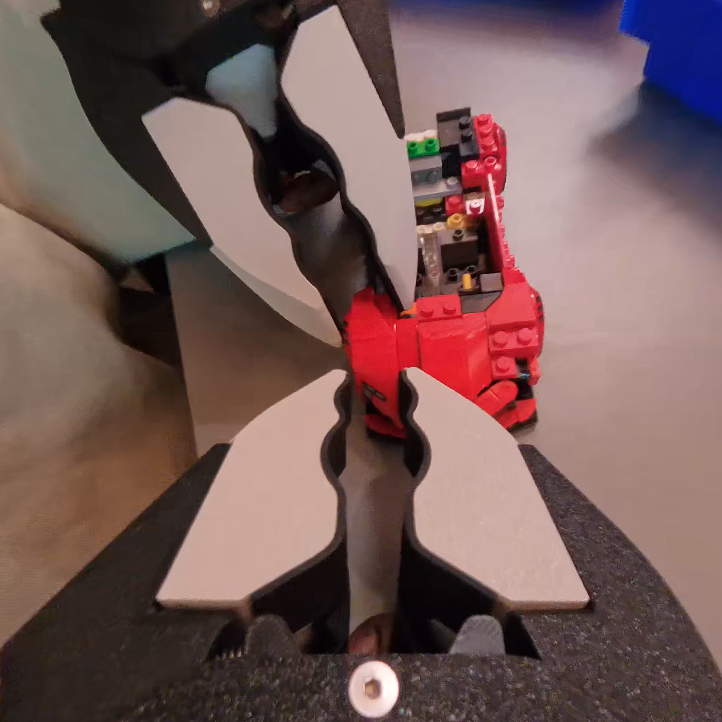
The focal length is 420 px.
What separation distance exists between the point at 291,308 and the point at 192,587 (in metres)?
0.104

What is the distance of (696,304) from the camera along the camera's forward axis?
0.525 feet

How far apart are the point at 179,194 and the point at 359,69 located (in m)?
0.068

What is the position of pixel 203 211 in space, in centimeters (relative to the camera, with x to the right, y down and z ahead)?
(-5.0, -4.6, 14.4)

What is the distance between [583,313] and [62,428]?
0.712 feet

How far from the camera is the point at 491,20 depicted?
278 mm

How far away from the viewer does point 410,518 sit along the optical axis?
0.242ft

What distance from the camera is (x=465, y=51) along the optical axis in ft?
0.882

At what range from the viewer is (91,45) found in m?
0.136

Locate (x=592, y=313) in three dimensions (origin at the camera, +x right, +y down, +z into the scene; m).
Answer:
(0.095, -0.018, 0.168)

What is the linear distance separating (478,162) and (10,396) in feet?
0.686

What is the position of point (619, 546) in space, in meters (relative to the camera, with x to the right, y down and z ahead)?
(0.045, 0.033, 0.067)

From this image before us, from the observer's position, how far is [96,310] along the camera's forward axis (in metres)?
0.211

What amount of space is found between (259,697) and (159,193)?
5.62 inches

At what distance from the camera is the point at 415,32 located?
0.288 m

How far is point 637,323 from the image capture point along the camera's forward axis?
6.36 inches

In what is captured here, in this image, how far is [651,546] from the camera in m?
0.124
